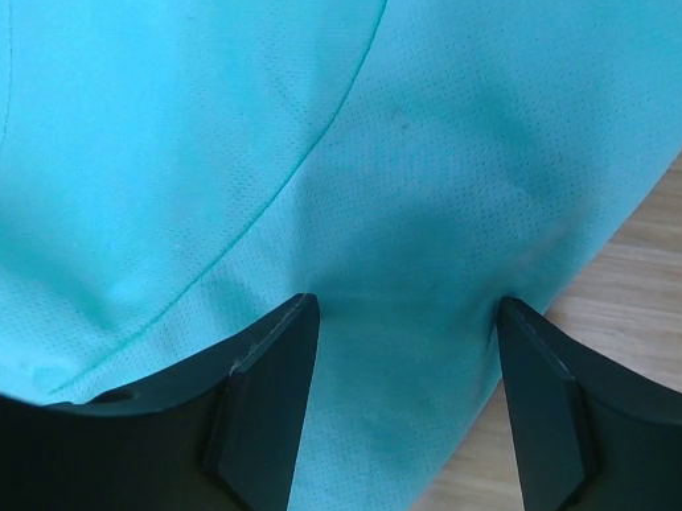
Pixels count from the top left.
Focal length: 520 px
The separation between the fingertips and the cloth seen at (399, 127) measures 5 centimetres.
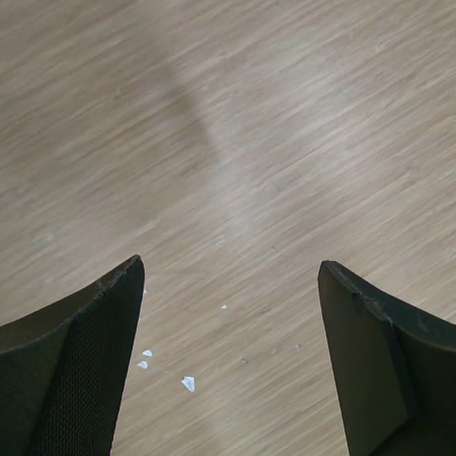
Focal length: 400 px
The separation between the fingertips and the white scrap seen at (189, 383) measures 20 centimetres.
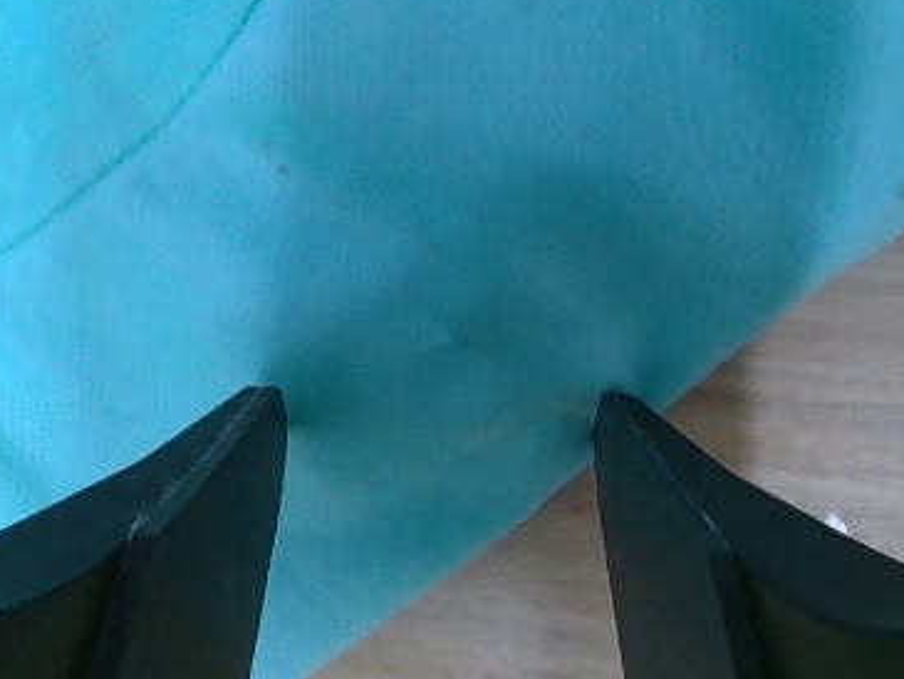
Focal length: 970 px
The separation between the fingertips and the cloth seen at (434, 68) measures 5 centimetres.
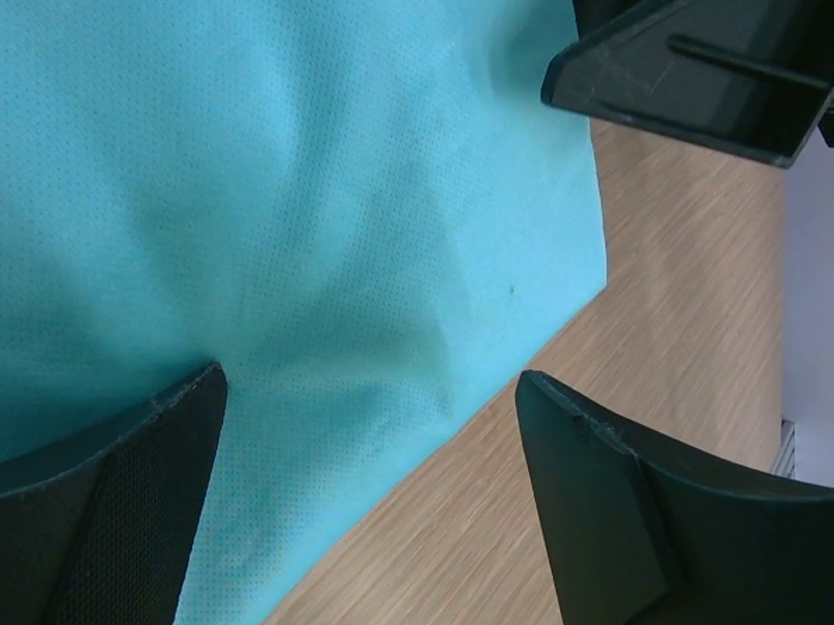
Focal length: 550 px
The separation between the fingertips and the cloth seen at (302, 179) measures 5 centimetres.
